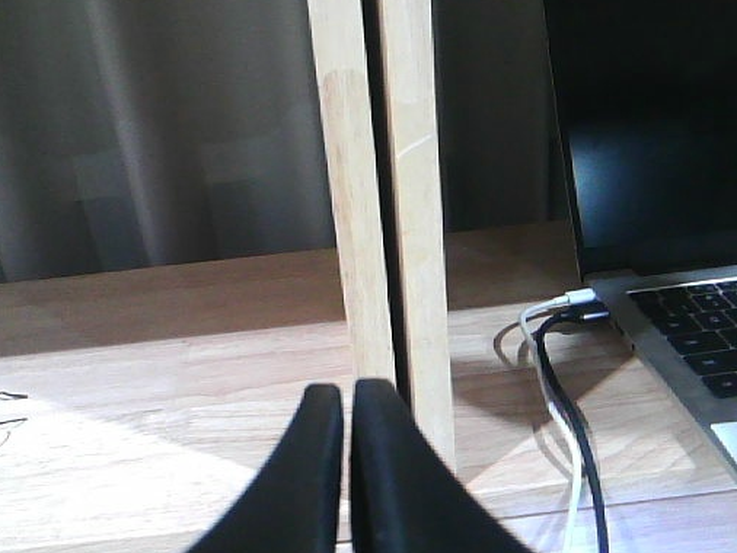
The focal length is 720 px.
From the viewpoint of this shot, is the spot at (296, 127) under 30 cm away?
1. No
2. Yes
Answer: 1. No
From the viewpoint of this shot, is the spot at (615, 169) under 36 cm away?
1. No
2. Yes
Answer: 1. No
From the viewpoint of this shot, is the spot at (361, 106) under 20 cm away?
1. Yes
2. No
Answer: 2. No
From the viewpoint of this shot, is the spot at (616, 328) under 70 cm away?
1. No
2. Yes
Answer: 2. Yes
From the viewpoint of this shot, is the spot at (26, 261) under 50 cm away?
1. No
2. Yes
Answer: 1. No
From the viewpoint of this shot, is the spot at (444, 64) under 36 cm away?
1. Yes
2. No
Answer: 2. No
